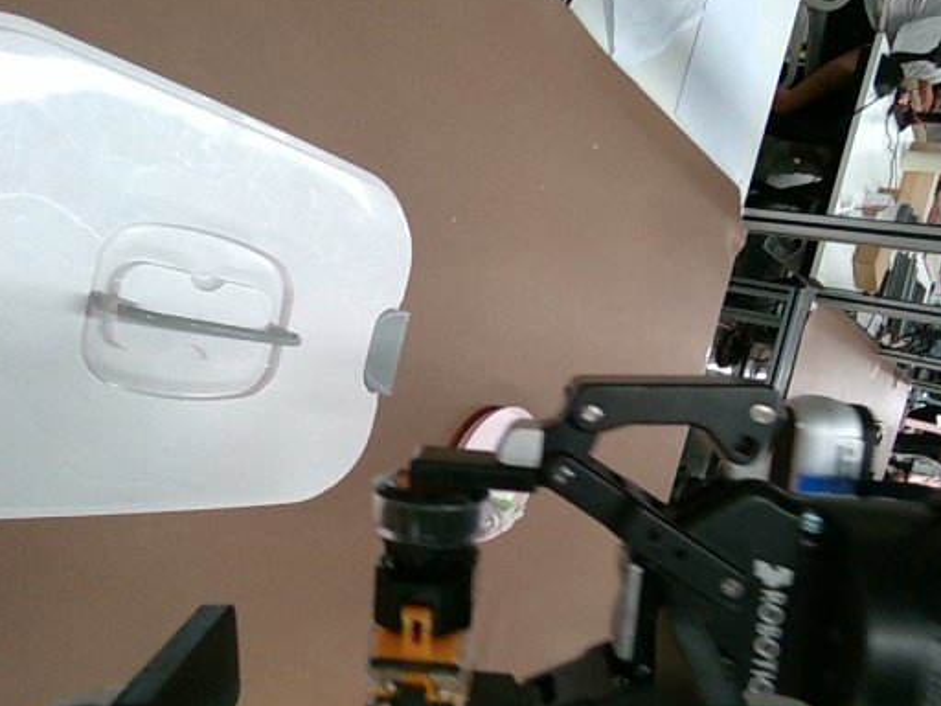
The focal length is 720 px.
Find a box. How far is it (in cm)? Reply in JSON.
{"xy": [8, 388], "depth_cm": 34.1}
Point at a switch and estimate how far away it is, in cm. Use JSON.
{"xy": [425, 600], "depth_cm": 20.2}
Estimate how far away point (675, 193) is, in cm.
118.1
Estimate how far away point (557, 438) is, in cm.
20.8
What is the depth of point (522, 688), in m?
0.218
